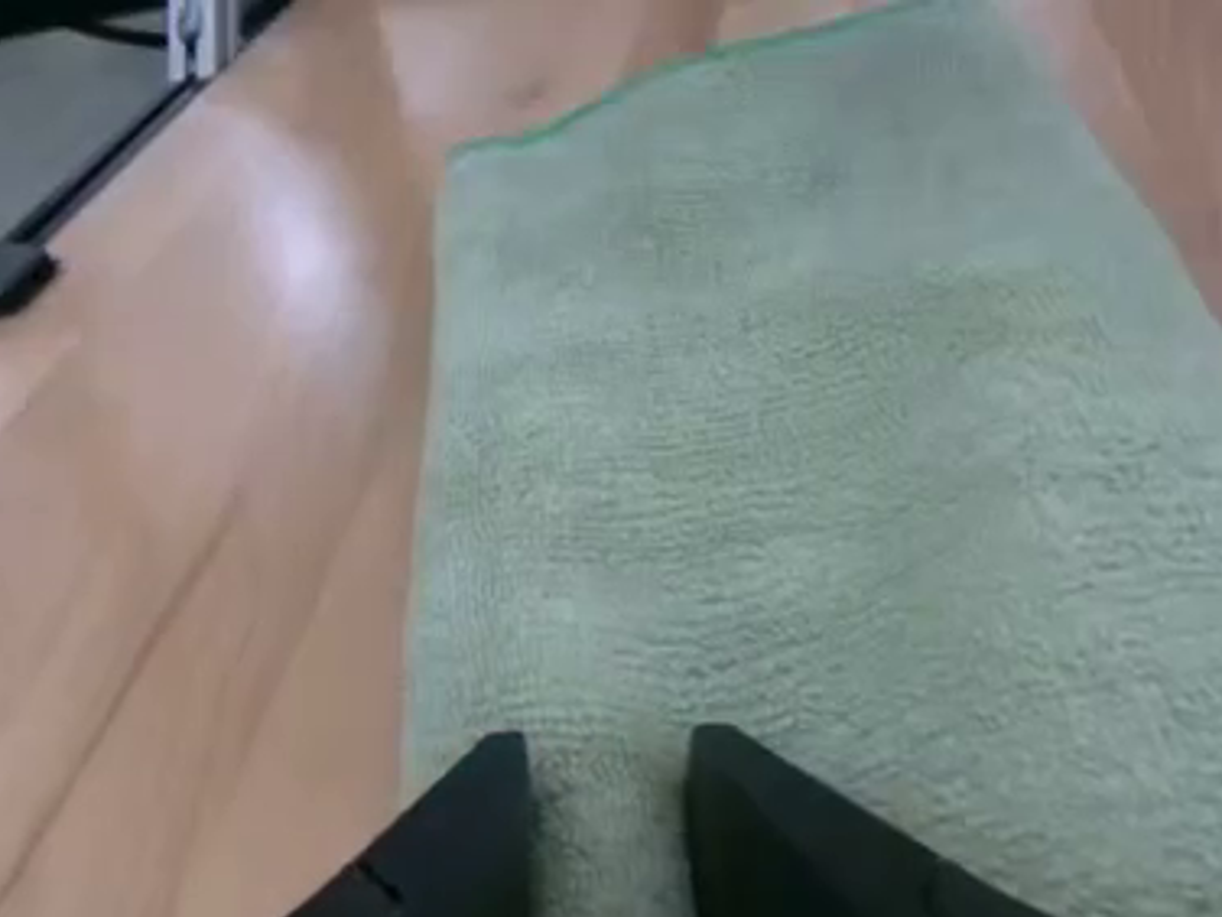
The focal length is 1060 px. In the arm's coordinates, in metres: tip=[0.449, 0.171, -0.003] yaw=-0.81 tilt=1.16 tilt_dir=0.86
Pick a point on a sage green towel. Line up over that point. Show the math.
Sage green towel: at (869, 502)
Going straight down, the gripper lands at: (612, 793)
Offset right in the picture ≈ 0.037 m
Offset up in the picture ≈ 0.040 m
Picture right, in the arm's axes = (cos(yaw), sin(yaw)) = (cos(-0.81), sin(-0.81)) = (0.689, -0.724)
Picture up, in the arm's axes = (-sin(yaw), cos(yaw)) = (0.724, 0.689)
Move = offset right × picture right + offset up × picture up = 0.037 × (0.689, -0.724) + 0.040 × (0.724, 0.689) = (0.054, 0.001) m
Goal = tip + move = (0.449, 0.171) + (0.054, 0.001) = (0.503, 0.172) m
Length of the move = √(0.054² + 0.001²) = 0.054 m
Lined up to begin with (within 0.02 m)? 0.054 ≥ 0.02, so no
